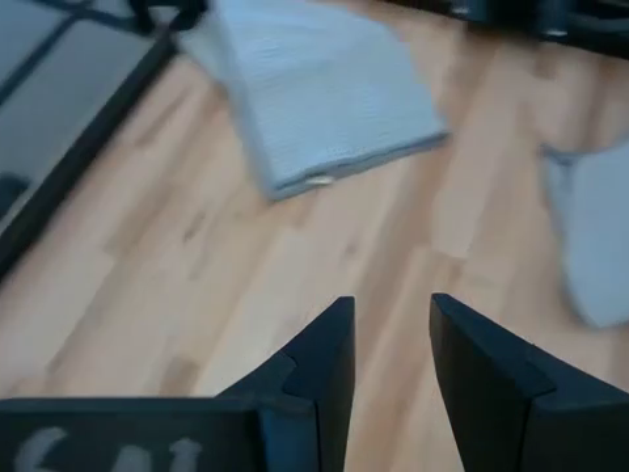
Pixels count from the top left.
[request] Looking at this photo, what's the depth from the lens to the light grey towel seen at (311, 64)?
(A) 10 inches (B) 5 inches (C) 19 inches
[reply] (C) 19 inches
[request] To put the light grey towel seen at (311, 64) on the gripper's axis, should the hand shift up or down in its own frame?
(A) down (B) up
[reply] (B) up
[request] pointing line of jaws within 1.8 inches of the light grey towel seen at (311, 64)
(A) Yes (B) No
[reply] (B) No
